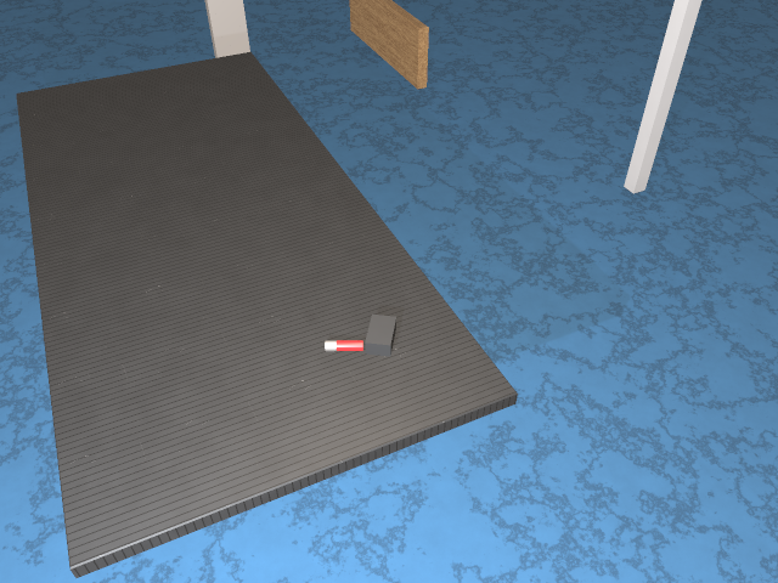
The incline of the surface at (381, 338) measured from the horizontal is 2°.
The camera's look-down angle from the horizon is 42°.
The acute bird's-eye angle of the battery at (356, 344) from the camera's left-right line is 0°.
